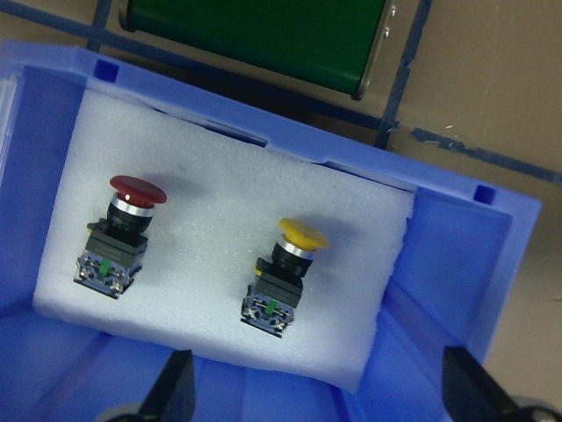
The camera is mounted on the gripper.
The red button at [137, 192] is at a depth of 27.2 centimeters.
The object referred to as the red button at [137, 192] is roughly 3.7 centimeters long.
